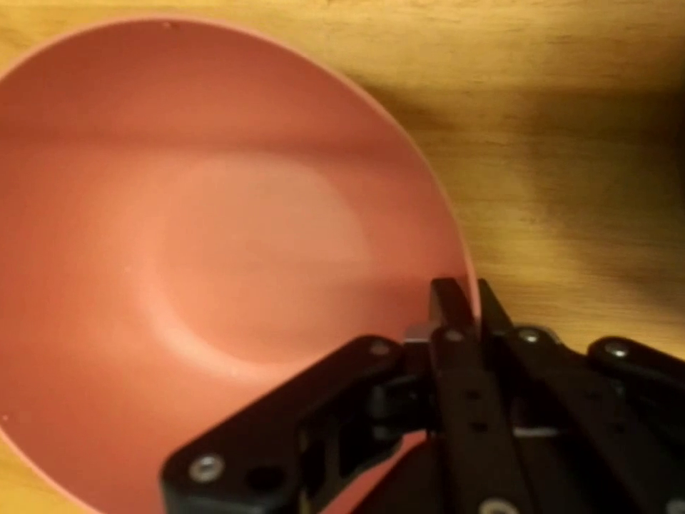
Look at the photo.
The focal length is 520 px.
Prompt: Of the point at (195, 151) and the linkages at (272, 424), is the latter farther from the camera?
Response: No.

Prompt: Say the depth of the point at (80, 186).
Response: About 0.187 m.

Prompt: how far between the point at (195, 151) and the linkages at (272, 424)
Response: About 0.128 m.

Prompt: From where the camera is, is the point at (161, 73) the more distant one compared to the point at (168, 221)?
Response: No.

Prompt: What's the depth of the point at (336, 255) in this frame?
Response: About 0.205 m.

